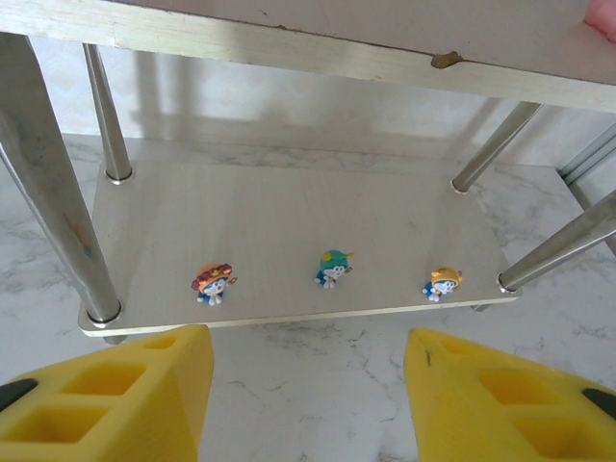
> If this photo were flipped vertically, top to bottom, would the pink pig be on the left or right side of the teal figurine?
right
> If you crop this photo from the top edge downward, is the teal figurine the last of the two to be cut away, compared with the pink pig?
yes
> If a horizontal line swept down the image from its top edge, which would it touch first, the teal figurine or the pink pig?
the pink pig
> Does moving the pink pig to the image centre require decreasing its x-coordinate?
yes
